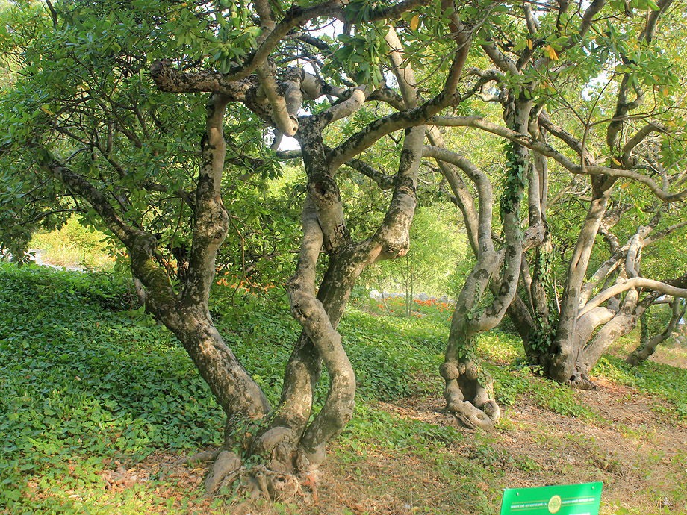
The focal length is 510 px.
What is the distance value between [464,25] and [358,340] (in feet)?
21.6

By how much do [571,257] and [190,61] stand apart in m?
7.32

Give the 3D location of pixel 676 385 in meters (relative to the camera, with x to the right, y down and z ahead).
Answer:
(6.72, 2.58, 10.03)

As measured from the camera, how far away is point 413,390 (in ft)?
26.2

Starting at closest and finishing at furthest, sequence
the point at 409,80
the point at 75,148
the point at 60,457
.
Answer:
the point at 60,457
the point at 409,80
the point at 75,148

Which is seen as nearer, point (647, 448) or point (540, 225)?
point (647, 448)

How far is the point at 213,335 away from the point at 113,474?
1402mm

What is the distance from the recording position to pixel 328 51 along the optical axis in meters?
6.02

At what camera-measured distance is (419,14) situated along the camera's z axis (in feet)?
11.1

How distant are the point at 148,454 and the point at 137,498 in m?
0.72

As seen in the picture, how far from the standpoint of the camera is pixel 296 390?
4769 mm

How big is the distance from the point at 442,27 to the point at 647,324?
45.3 ft

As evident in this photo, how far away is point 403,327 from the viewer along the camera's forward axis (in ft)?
39.8

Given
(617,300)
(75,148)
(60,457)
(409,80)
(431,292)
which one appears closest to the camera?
(60,457)

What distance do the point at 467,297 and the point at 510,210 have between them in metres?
1.62

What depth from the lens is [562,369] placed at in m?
9.09

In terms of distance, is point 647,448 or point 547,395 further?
point 547,395

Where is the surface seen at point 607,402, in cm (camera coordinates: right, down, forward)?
(451, 248, 853)

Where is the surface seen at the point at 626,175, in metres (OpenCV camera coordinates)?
(2.97, -0.86, 5.23)

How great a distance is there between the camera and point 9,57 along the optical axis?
6.54 metres

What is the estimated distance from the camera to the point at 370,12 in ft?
11.0

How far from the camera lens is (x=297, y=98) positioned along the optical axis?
194 inches

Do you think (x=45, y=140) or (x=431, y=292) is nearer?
(x=45, y=140)
